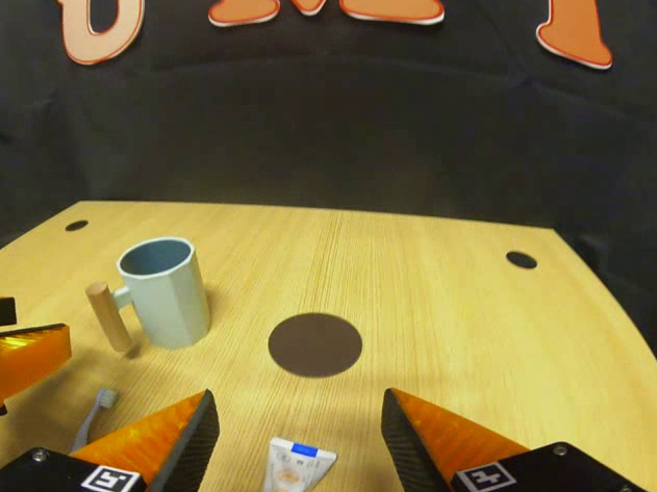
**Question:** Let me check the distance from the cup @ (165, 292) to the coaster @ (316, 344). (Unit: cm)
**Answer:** The distance is about 16.8cm.

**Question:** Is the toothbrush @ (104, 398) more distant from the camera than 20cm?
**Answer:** Yes.

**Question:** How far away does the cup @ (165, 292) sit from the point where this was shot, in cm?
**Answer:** Looks like 28.0cm.

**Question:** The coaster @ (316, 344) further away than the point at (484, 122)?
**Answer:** No.

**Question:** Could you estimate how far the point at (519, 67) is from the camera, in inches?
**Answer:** It's 16.5in away.

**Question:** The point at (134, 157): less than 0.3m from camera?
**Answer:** No.

